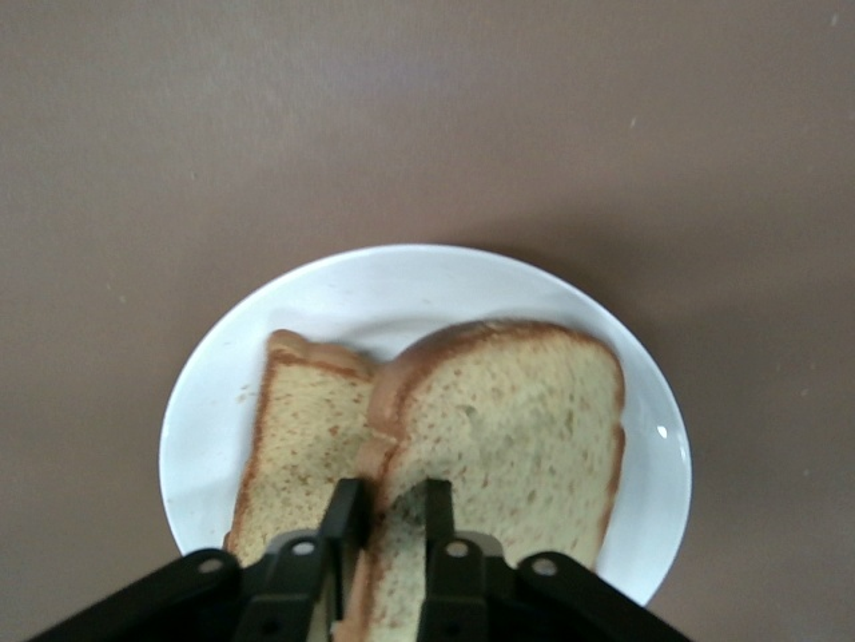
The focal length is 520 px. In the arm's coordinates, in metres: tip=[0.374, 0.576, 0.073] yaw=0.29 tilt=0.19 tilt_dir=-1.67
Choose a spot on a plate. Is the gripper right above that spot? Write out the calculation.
Plate: pixel (401, 288)
Where the gripper would land: (396, 511)
Error right in the picture ≈ -0.003 m
Error up in the picture ≈ 0.060 m
Picture right, in the arm's axes = (cos(yaw), sin(yaw)) = (cos(0.29), sin(0.29)) = (0.958, 0.286)
Picture up, in the arm's axes = (-sin(yaw), cos(yaw)) = (-0.286, 0.958)
Move = error right × picture right + error up × picture up = -0.003 × (0.958, 0.286) + 0.060 × (-0.286, 0.958) = (-0.020, 0.057) m
Goal = tip + move = (0.374, 0.576) + (-0.020, 0.057) = (0.354, 0.633) m
Length of the move = √((-0.020)² + 0.057²) = 0.060 m
Lined up (within 0.02 m)? 0.060 ≥ 0.02, so no
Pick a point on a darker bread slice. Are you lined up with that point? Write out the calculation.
Darker bread slice: pixel (301, 443)
Where the gripper would land: (396, 511)
Error right in the picture ≈ -0.044 m
Error up in the picture ≈ -0.001 m
Picture right, in the arm's axes = (cos(yaw), sin(yaw)) = (cos(0.29), sin(0.29)) = (0.958, 0.286)
Picture up, in the arm's axes = (-sin(yaw), cos(yaw)) = (-0.286, 0.958)
Move = error right × picture right + error up × picture up = -0.044 × (0.958, 0.286) + (-0.001) × (-0.286, 0.958) = (-0.042, -0.014) m
Goal = tip + move = (0.374, 0.576) + (-0.042, -0.014) = (0.332, 0.562) m
Length of the move = √((-0.042)² + (-0.014)²) = 0.044 m
Lined up (within 0.02 m)? 0.044 ≥ 0.02, so no
